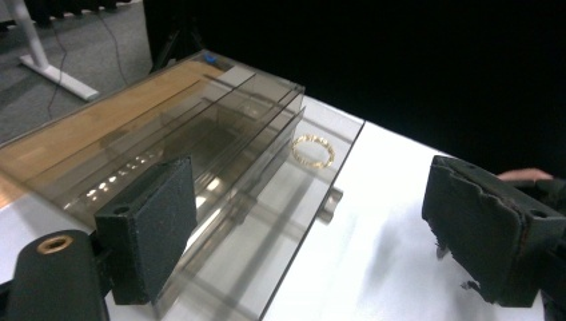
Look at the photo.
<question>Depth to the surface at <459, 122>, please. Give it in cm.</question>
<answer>Approximately 107 cm.</answer>
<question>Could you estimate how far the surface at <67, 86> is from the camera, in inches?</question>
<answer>Its depth is about 54 in.</answer>
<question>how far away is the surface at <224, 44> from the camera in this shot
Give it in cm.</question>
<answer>Approximately 145 cm.</answer>
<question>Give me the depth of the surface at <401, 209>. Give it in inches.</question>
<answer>About 14 in.</answer>
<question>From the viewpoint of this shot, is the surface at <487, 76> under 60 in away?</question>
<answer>Yes</answer>
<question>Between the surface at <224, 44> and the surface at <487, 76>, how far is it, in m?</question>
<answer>It's about 1.13 m.</answer>
